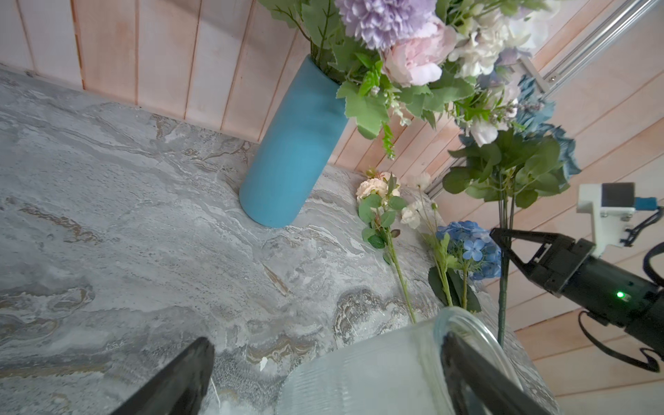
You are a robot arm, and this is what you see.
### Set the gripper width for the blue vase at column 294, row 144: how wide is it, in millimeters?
About 84 millimeters across.

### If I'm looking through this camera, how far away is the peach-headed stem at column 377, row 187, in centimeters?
I'd estimate 51.9 centimeters.

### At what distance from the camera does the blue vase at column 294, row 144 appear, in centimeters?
27.5 centimeters, roughly.

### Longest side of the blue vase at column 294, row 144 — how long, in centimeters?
20.6 centimeters or so.

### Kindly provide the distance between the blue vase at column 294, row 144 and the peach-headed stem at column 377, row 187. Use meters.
roughly 0.288 meters

